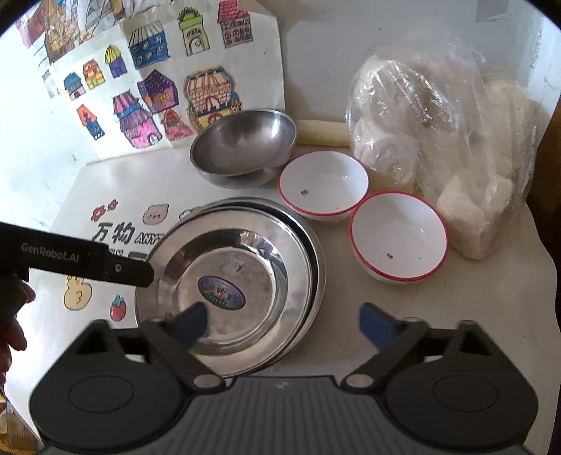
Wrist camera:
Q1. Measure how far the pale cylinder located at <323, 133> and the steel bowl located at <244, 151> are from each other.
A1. approx. 10.1 centimetres

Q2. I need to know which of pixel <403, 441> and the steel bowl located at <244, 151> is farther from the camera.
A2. the steel bowl located at <244, 151>

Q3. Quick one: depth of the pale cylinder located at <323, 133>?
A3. approx. 30.2 centimetres

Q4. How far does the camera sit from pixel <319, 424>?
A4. approx. 4.2 centimetres

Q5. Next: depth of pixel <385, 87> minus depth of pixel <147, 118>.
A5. approx. -15.7 centimetres

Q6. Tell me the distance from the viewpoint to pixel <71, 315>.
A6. approx. 24.4 centimetres

